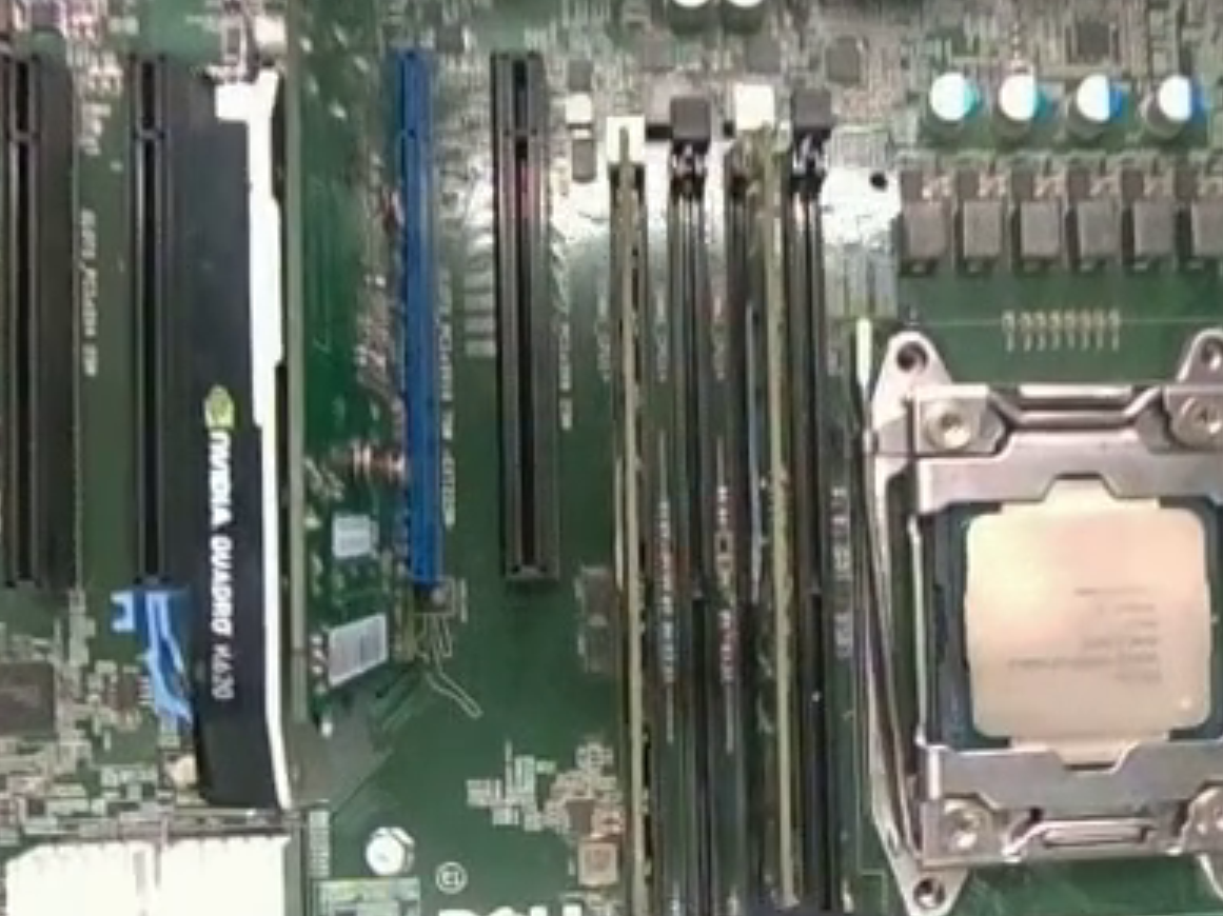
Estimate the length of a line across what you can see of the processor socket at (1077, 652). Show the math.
Actual span ≈ 8.3 cm
Opposite edges: (1062, 384), (1090, 857)
Span in pixels = sqrt((1090 - 1062)^2 + (857 - 384)^2) = 474 px
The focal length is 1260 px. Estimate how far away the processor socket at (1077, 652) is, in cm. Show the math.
Distance from the camera = focal length * actual span / span in pixels = 1260 * 8.3 / 474 = 22.1 cm
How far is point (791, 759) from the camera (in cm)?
21.7
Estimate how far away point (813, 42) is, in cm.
22.5
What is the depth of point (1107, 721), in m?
0.22
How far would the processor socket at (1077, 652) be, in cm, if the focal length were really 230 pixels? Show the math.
Distance from the camera = focal length * actual span / span in pixels = 230 * 8.3 / 474 = 4.0 cm
